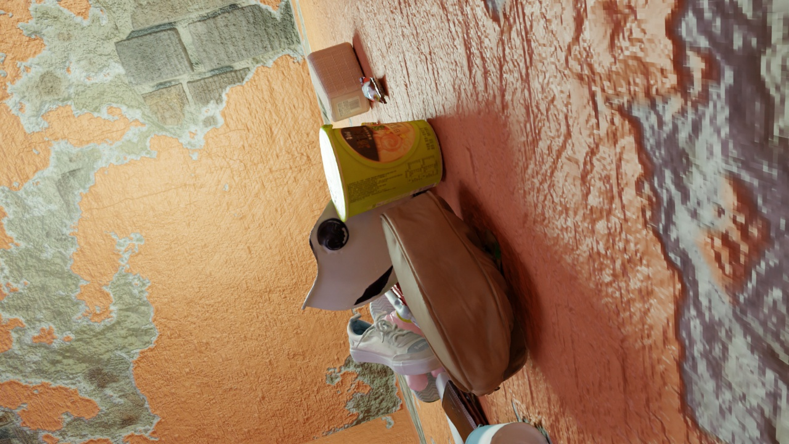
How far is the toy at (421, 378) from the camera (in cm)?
109.0
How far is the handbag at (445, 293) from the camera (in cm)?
55.7
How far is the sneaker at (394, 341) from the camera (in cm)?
99.2
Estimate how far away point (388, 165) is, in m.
0.601
